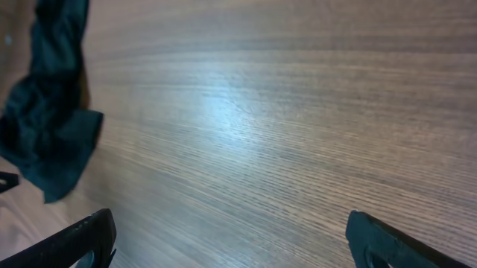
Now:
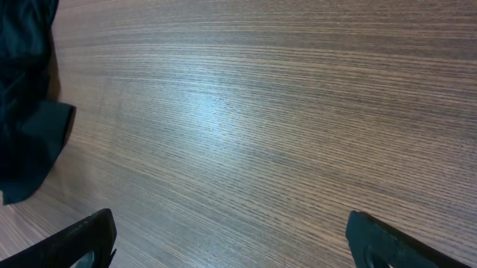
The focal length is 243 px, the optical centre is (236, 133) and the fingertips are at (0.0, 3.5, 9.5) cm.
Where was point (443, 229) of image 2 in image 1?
[442, 216]
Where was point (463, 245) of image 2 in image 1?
[462, 230]
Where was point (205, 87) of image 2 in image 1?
[217, 91]
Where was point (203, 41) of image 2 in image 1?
[214, 49]
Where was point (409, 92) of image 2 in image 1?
[406, 87]
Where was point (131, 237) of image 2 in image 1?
[155, 230]
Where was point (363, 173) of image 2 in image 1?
[364, 165]
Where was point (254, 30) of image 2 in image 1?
[260, 36]
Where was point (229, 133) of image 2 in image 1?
[240, 132]
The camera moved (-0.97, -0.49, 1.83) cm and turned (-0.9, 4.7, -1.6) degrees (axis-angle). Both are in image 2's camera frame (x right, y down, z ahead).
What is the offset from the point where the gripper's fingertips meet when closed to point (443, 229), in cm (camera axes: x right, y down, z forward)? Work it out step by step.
In image 1: (442, 216)
Lens distortion: small
Corrected for the turn = (442, 216) rotated by (0.9, -4.7, 1.6) degrees = (407, 212)
Shift in x = 407 - 443 = -36 px
Pixels from centre = 407 - 236 = 171 px
Depth = (focal length * move right - pixels from centre * move ahead) / shift = (243 * (-0.97) - 171 * 1.83) / (-36) = (-235.71 - 312.93) / (-36) = -548.64 / (-36) = 15.2 cm
Right of the camera: about 13.1 cm
Down from the camera: about 6.1 cm
From the fingertips = (right, down, depth) - fingertips = (13.1, 6.1, 15.2) - (0.0, 3.5, 9.5) = (13.1, 2.6, 5.7) cm
If I closed now, would that point be between the fingertips? no
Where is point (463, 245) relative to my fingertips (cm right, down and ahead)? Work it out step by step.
In image 1: (462, 230)
Lens distortion: small
Corrected for the turn = (462, 230) rotated by (0.9, -4.7, 1.6) degrees = (424, 225)
Shift in x = 424 - 463 = -39 px
Pixels from centre = 424 - 236 = 188 px
Depth = (focal length * move right - pixels from centre * move ahead) / shift = (243 * (-0.97) - 188 * 1.83) / (-39) = (-235.71 - 344.04) / (-39) = -579.75 / (-39) = 14.9 cm
Right of the camera: about 14.1 cm
Down from the camera: about 6.9 cm
From the fingertips = (right, down, depth) - fingertips = (14.1, 6.9, 14.9) - (0.0, 3.5, 9.5) = (14.1, 3.4, 5.4) cm
If I closed now, would that point be between the fingertips? no
